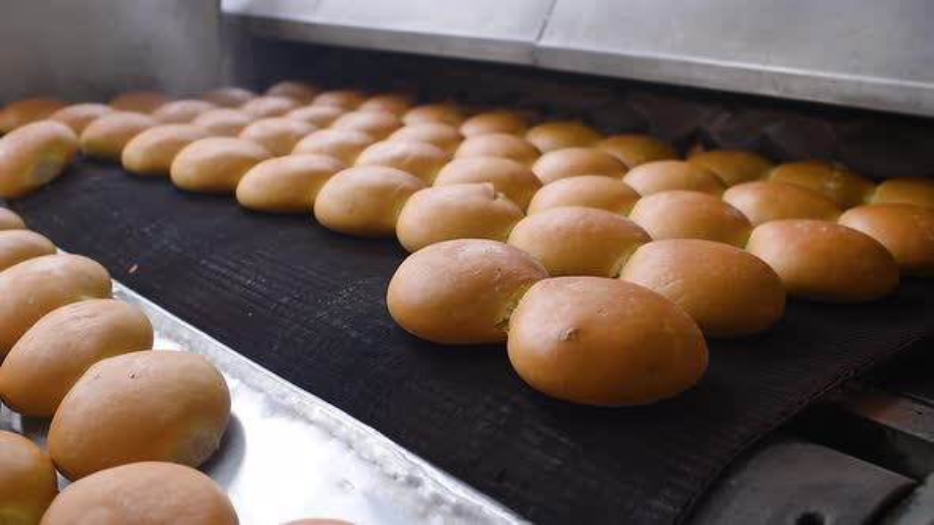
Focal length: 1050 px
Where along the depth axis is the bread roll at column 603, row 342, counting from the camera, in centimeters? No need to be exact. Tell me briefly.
It's about 63 centimetres away.
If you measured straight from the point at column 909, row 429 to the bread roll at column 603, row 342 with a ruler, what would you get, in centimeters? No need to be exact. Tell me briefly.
20 centimetres
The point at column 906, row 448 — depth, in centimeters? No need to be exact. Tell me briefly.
Roughly 64 centimetres.
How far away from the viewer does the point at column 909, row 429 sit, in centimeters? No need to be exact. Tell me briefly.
Approximately 64 centimetres.
